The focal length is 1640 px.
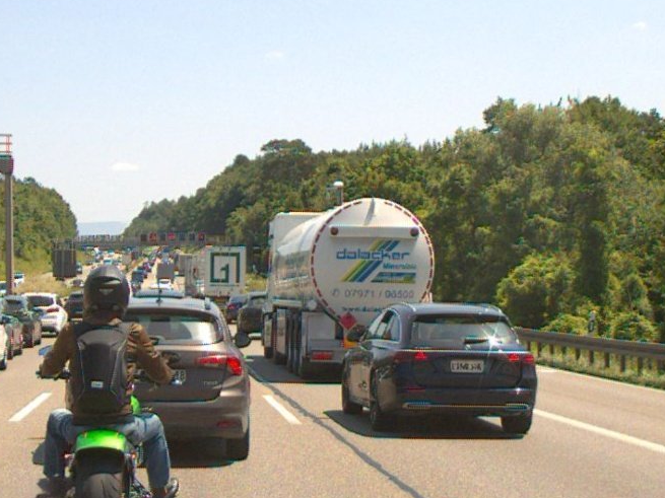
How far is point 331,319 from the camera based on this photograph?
3077cm

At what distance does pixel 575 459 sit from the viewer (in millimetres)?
16109

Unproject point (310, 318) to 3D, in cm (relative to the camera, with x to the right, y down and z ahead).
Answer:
(-43, 124, 3072)

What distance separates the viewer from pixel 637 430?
20.1 meters

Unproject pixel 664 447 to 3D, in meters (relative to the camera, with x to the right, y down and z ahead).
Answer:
(3.52, 2.03, 17.79)

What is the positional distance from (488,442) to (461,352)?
109 cm

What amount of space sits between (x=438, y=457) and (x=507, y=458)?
2.21 ft

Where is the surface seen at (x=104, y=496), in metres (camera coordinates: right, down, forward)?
(-1.22, 1.26, 8.69)

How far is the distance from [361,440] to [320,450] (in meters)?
1.47

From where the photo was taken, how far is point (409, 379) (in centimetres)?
1855

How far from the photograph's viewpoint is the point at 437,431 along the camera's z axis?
19.3 meters

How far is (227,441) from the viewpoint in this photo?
1545 centimetres

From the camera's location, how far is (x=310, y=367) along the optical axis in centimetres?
3142

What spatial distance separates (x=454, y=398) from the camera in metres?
18.4

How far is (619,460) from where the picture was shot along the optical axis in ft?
52.9

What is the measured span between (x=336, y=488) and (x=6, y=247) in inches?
2649
